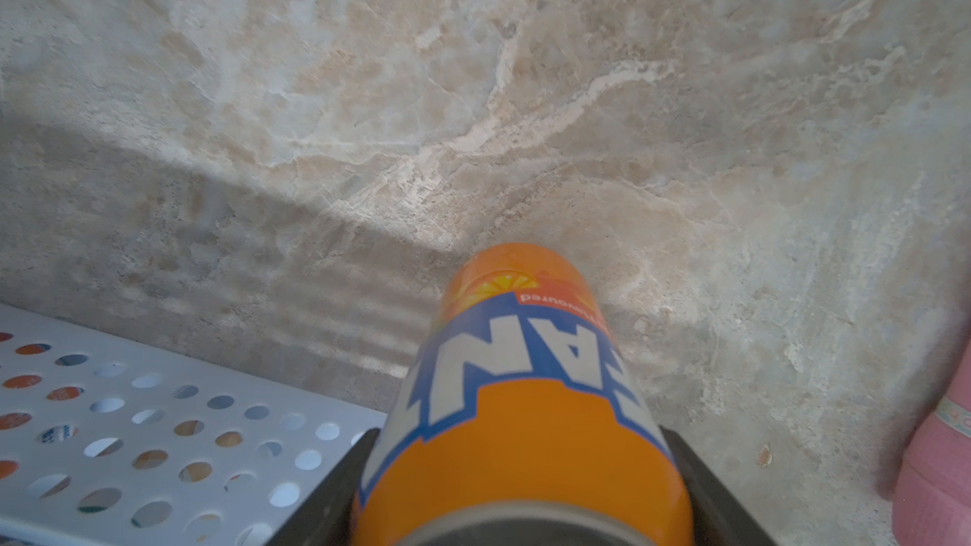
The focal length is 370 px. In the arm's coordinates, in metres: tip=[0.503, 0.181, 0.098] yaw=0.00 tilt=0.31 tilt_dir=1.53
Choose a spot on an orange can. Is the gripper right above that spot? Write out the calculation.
Orange can: pixel (520, 450)
Where the gripper would land: (518, 321)
Gap right in the picture ≈ -0.001 m
Gap up in the picture ≈ 0.025 m, after correcting for the viewing angle (in raw pixels, the point is below the landing spot)
Picture right, in the arm's axes = (cos(yaw), sin(yaw)) = (cos(0.00), sin(0.00)) = (1.000, 0.000)
Picture up, in the arm's axes = (-sin(yaw), cos(yaw)) = (0.000, 1.000)
Move = gap right * picture right + gap up * picture up = -0.001 * (1.000, 0.000) + 0.025 * (0.000, 1.000) = (-0.001, 0.025) m
New position = tip + move = (0.503, 0.181) + (-0.001, 0.025) = (0.502, 0.206) m
Distance to move = sqrt((-0.001)^2 + 0.025^2) = 0.025 m
Lined up (within 0.02 m)? 0.025 >= 0.02, so no
